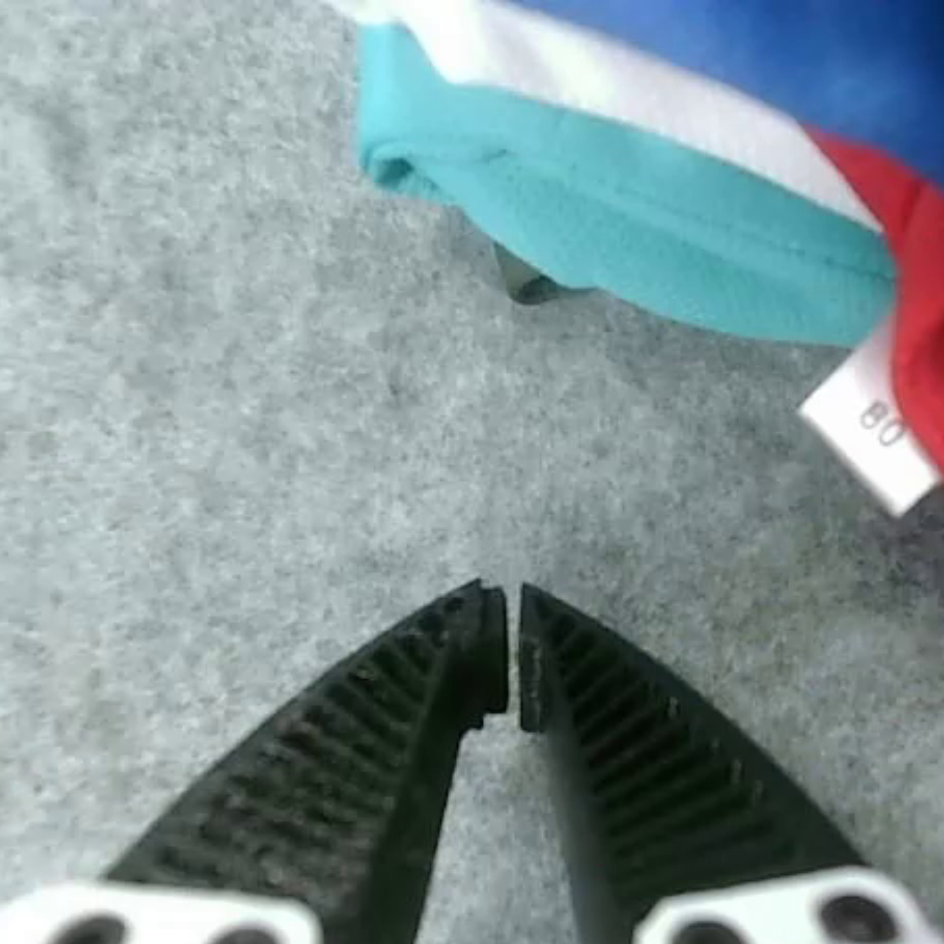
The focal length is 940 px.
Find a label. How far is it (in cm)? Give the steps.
Location: (851, 409)
Edge pixels: (842, 364), (930, 461)
Size in the image = √((930 − 842)² + (461 − 364)²) = 131 px
Physical size ≈ 1.1 cm
Distance = focal length × physical size / size in the image = 940 × 1.1 / 131 = 7.9 cm
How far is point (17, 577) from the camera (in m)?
0.13
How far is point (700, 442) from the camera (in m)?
0.14
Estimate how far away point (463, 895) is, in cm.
13.1
